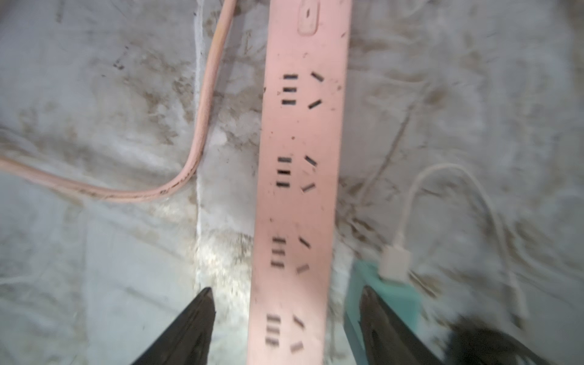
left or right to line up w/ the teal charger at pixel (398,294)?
right
